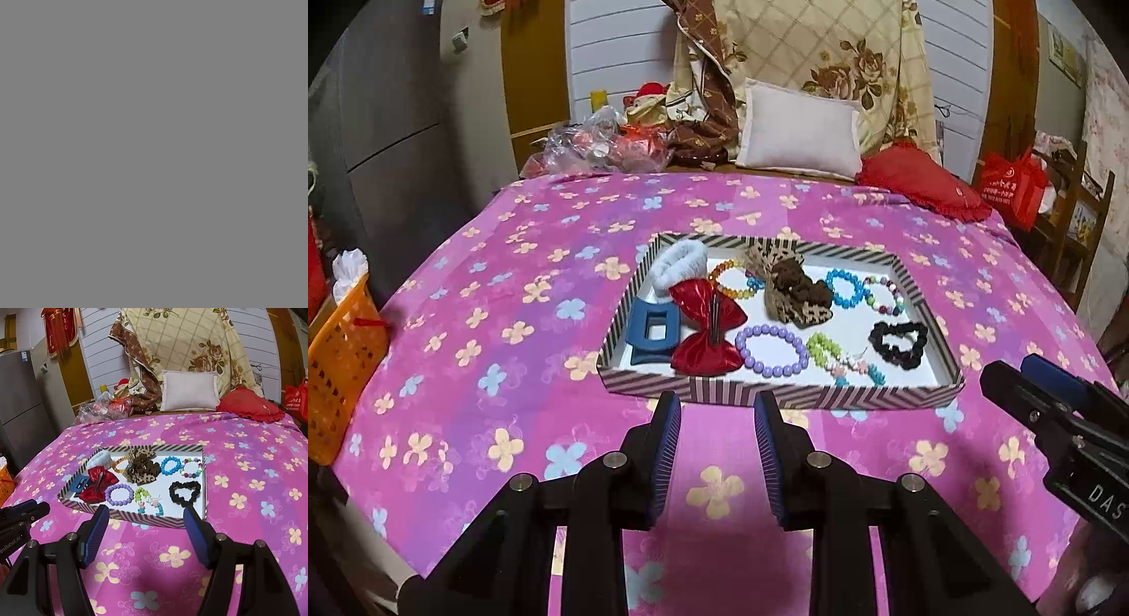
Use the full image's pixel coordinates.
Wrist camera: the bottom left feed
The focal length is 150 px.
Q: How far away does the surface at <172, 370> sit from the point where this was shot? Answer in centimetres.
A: Roughly 96.2 cm from the viewpoint.
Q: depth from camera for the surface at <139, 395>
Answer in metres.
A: Approximately 0.955 m.
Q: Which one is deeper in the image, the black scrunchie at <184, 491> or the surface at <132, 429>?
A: It's the surface at <132, 429>.
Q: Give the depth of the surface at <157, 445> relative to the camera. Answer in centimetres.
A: About 40.7 cm.
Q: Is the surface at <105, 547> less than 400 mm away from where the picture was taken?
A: Yes
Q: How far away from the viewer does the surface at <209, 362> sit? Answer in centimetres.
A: 83.0 cm.
